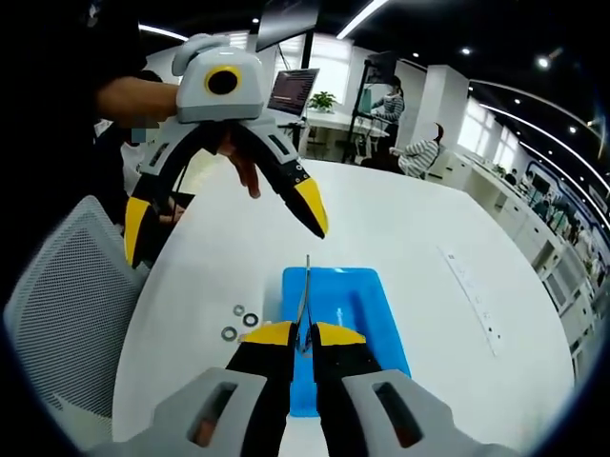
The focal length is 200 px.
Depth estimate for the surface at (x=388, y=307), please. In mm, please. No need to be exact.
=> About 207 mm.
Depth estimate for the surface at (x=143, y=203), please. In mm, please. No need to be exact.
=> About 108 mm.
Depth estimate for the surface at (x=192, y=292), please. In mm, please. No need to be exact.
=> About 239 mm.
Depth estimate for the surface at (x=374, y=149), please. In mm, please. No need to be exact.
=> About 2185 mm.
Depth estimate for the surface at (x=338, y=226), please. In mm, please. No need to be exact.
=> About 409 mm.
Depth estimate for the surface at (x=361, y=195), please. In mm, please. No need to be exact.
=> About 536 mm.
